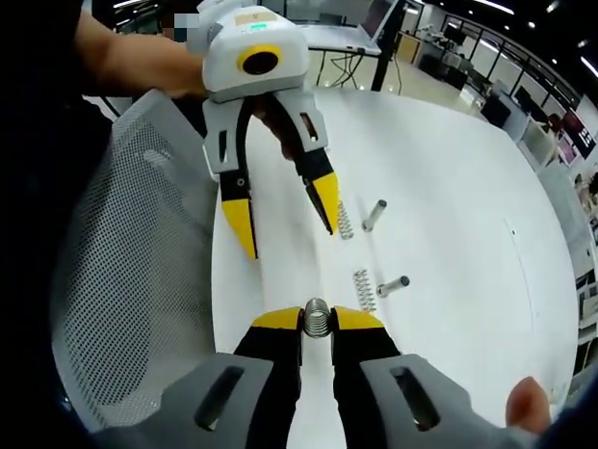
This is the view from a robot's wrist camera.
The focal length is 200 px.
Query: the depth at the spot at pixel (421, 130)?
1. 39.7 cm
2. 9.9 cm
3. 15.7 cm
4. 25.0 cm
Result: 1
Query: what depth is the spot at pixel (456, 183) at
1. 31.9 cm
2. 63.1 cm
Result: 1
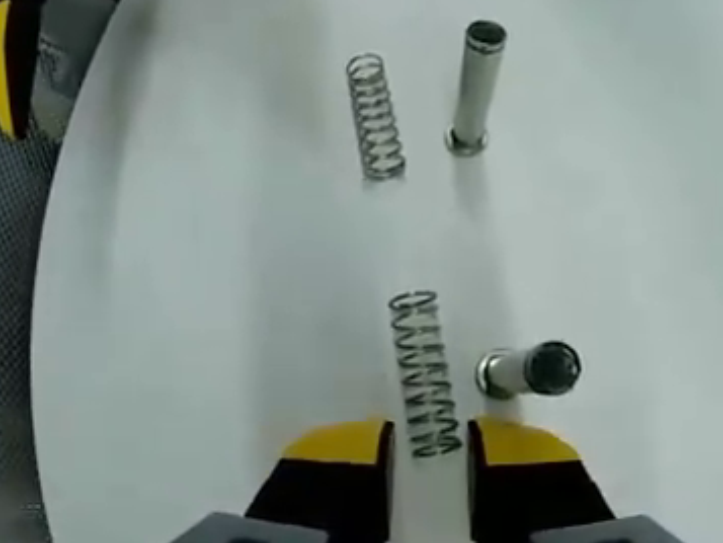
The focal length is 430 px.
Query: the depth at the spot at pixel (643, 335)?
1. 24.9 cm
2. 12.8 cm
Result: 2
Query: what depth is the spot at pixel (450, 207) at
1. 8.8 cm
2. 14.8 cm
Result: 2
